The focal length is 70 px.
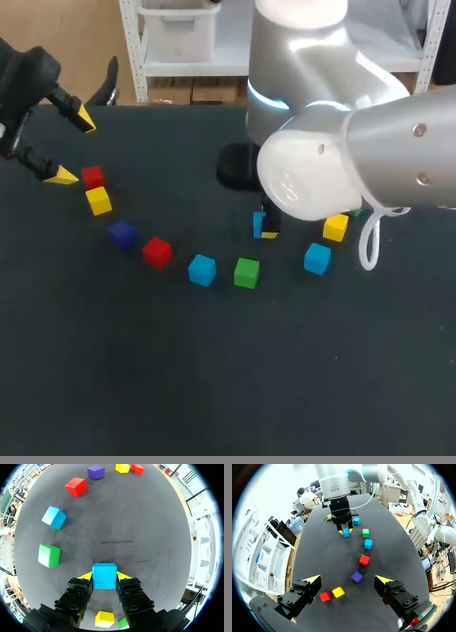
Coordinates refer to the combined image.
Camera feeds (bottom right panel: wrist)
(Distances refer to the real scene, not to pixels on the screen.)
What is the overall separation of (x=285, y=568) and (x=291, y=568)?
0.160m

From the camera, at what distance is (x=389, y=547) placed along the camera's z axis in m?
0.300

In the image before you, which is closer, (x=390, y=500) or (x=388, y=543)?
(x=388, y=543)

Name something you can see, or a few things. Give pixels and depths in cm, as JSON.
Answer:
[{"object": "red cube", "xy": [325, 596], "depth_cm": 21.5}, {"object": "purple cube", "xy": [357, 576], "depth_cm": 23.6}]

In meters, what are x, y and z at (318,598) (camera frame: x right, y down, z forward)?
(-0.120, 0.199, 0.238)

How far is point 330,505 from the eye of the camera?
22.0 centimetres

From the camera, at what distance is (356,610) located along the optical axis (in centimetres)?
19.4

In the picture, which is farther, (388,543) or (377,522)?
(377,522)

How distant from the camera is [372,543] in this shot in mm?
326

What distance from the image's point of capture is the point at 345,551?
32.9 cm

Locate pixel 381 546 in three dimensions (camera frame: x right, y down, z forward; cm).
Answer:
(15.5, -1.5, 30.9)

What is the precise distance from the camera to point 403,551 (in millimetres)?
272

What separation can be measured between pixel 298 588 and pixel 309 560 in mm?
314

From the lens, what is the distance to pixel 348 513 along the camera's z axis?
22.2 cm

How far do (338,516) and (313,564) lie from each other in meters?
0.247

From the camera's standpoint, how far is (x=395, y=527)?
0.349 meters

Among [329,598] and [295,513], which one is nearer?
[329,598]

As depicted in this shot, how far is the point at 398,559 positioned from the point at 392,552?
1.62 inches
